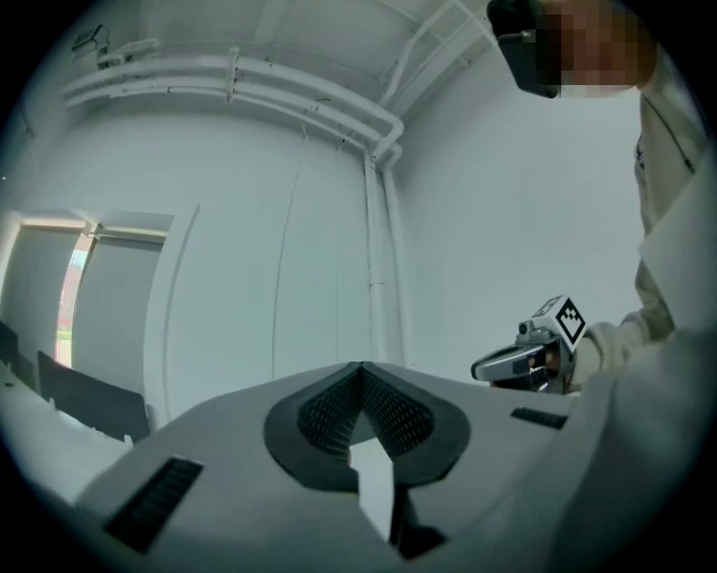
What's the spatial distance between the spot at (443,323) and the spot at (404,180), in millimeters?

1263

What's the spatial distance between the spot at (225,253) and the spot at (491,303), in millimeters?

1275

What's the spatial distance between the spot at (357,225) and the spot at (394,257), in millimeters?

350

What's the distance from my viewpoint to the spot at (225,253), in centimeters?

63.6

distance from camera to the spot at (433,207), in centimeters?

111.1

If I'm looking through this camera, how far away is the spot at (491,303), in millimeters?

719

